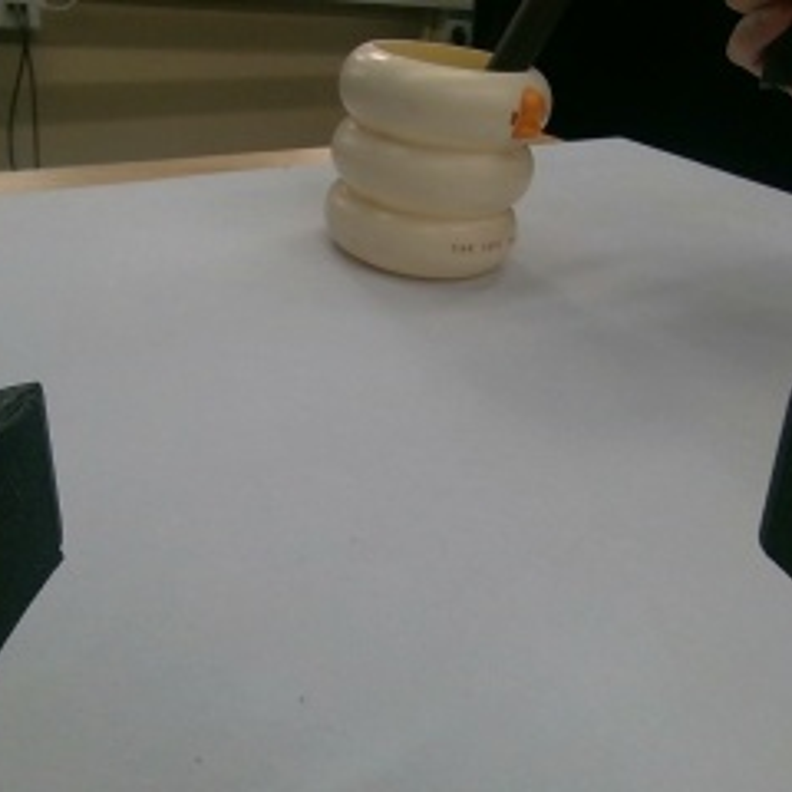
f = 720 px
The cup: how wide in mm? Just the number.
97

